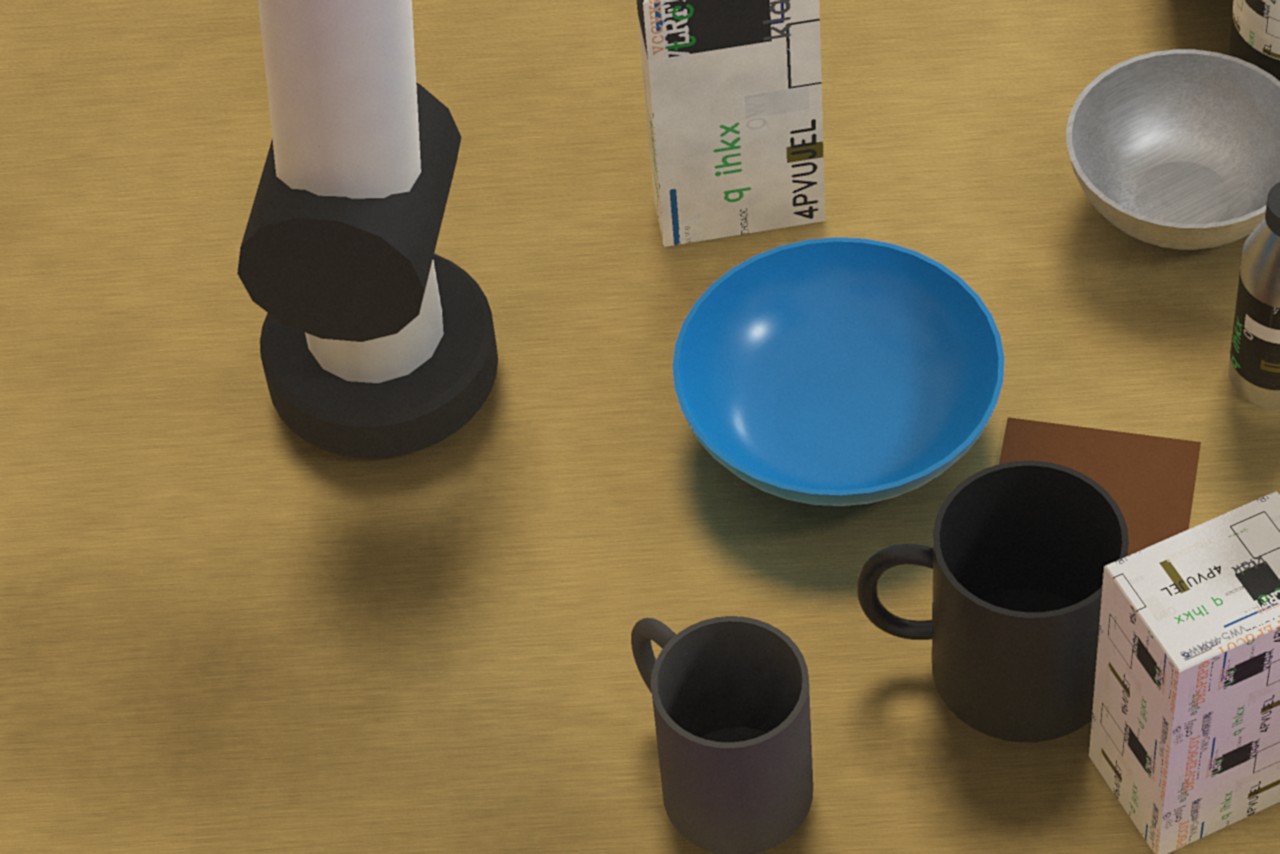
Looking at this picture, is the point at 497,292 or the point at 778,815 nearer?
the point at 778,815

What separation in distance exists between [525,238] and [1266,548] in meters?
0.520

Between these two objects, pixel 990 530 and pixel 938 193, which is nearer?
pixel 990 530

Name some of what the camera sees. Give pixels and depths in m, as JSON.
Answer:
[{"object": "mug", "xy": [729, 704], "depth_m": 1.633}]

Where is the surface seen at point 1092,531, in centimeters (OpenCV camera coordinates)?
(21.9, 5.1, 162.4)

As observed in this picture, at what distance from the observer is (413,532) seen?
1740 mm

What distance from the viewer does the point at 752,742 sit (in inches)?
60.42

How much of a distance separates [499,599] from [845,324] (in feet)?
0.808

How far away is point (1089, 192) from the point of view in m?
1.793

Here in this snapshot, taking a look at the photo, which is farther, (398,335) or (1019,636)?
(398,335)

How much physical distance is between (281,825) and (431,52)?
20.61 inches

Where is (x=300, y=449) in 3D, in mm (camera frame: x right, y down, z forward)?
(-180, 12, 1778)

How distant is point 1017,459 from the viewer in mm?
1742

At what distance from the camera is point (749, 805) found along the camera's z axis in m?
1.574

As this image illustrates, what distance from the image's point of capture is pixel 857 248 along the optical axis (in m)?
1.784

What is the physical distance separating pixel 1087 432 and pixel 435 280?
35.0cm

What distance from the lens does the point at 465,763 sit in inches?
64.99

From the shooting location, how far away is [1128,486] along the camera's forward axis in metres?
1.726
